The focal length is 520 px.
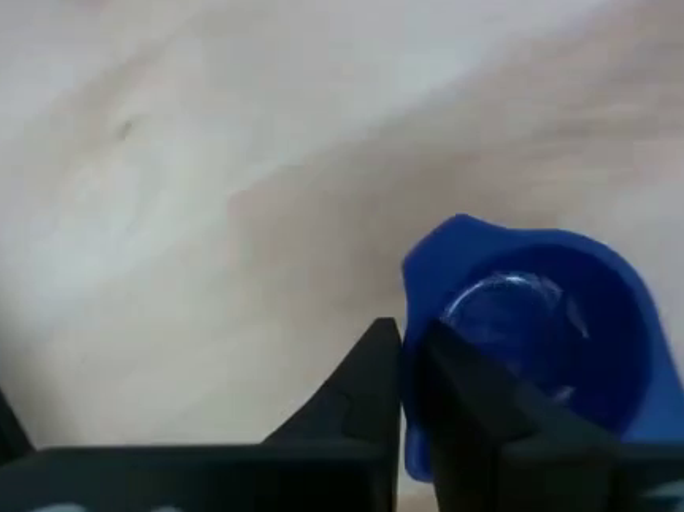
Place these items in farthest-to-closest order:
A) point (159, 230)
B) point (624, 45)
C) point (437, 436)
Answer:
point (159, 230) → point (624, 45) → point (437, 436)

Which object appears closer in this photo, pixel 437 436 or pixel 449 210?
pixel 437 436

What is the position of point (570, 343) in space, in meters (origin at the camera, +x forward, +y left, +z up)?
(0.115, -0.052, -0.020)

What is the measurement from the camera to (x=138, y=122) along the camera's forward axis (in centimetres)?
14.8

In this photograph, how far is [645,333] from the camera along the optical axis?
0.103m

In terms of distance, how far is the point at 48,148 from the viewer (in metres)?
0.152

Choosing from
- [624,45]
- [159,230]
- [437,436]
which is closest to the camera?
[437,436]

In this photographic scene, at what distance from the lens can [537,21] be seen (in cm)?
13.2

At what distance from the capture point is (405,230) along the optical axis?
0.465 ft

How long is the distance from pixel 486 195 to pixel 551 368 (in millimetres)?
49

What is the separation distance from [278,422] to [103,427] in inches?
2.16

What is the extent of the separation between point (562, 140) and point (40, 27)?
0.492ft

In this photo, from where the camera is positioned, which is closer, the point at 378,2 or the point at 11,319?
the point at 378,2

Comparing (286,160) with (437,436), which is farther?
(286,160)

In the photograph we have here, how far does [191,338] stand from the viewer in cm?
15.3

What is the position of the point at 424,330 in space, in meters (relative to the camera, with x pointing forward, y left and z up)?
(0.097, -0.016, -0.014)

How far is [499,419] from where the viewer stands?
0.208 feet

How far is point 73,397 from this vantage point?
15.9 cm

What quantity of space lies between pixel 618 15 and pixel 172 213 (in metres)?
0.132

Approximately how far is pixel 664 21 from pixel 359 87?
0.263 feet

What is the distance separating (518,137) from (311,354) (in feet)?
0.272

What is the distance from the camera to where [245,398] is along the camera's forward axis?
0.501 ft

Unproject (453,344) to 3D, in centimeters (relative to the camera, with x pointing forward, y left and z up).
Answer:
(9.1, -2.0, -1.6)
